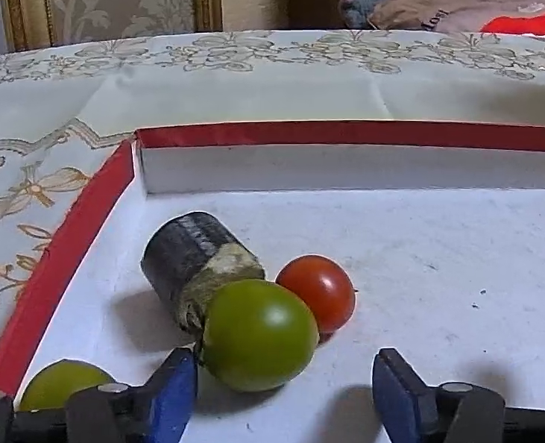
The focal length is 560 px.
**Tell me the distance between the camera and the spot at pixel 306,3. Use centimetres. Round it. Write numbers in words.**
One hundred twelve centimetres

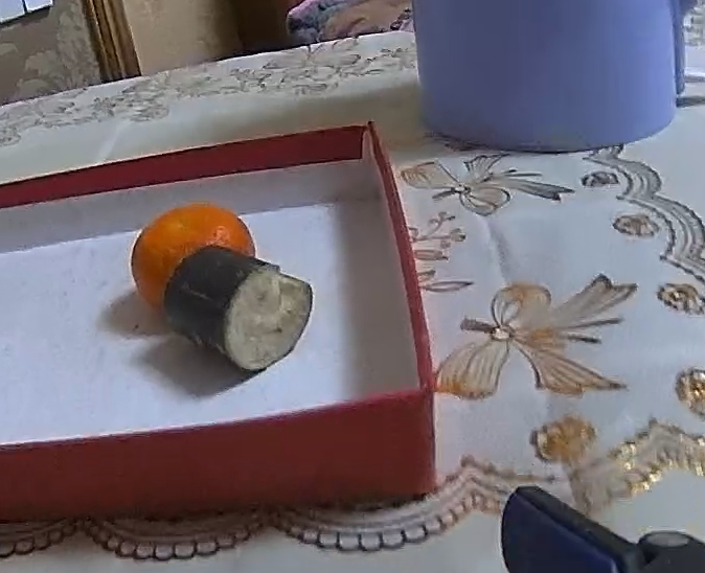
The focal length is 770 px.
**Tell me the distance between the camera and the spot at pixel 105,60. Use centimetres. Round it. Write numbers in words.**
One hundred eight centimetres

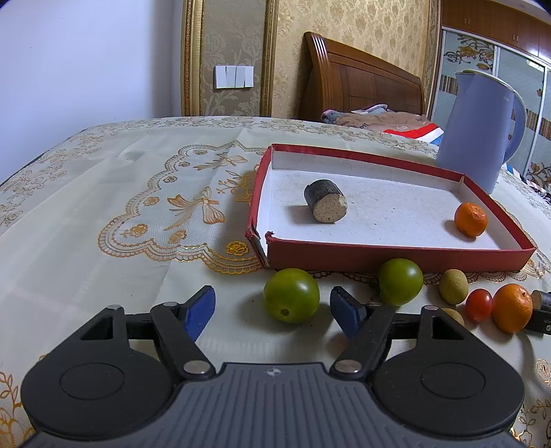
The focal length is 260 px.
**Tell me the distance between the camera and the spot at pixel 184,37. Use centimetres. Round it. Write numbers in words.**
Sixty-three centimetres

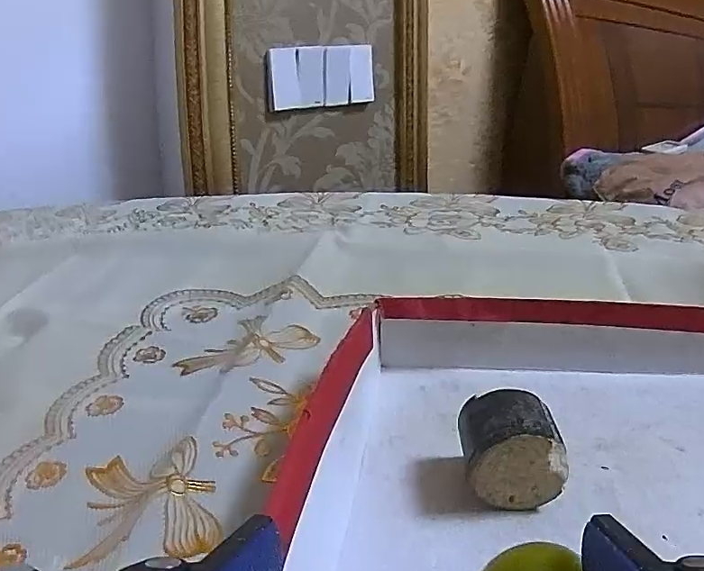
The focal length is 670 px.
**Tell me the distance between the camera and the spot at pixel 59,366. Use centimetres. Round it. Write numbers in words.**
Thirty-three centimetres

